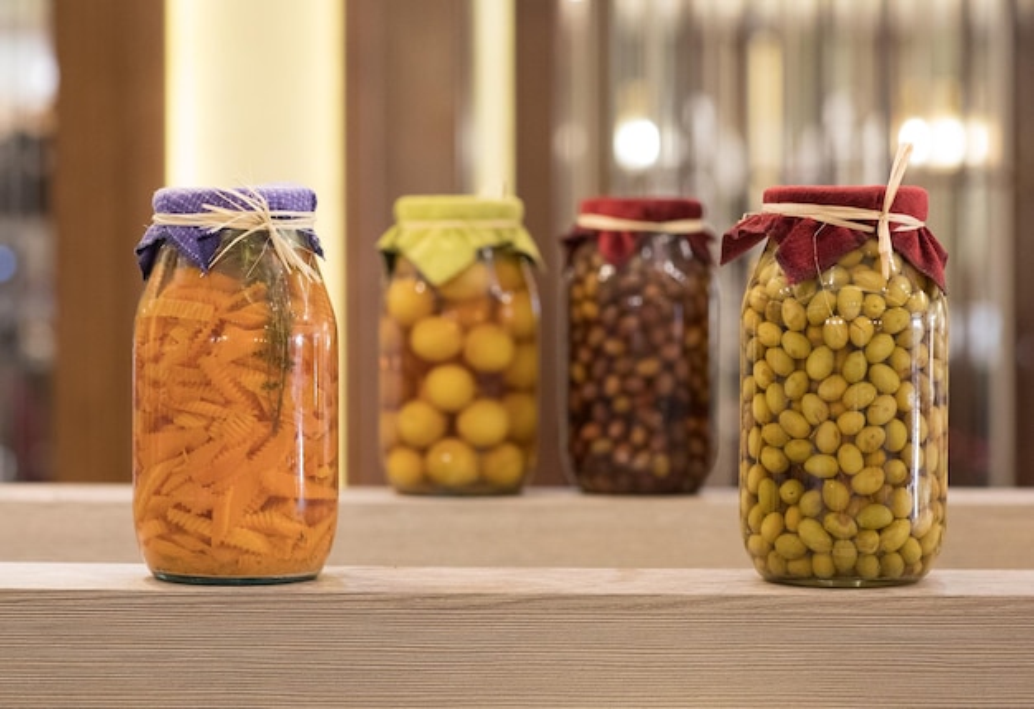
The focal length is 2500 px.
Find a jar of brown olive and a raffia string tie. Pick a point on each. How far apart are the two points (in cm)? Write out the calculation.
Jar of brown olive: pixel (843, 385), depth ~ 120.7 cm
Raffia string tie: pixel (250, 225), depth ~ 123.4 cm
Offset in the image plane ~ 29.9 cm
Depth offset = 123.4 - 120.7 = 2.7 cm
Distance = sqrt(offset in the image plane**2 + depth offset**2) = sqrt(29.9**2 + 2.7**2) = 30.0 cm
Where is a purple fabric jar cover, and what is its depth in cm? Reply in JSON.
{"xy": [210, 237], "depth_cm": 123.5}
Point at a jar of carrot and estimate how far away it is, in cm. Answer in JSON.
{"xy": [235, 390], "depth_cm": 121.3}
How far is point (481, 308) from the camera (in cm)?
162.3
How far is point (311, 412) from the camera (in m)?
1.23
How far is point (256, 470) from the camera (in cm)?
121.0
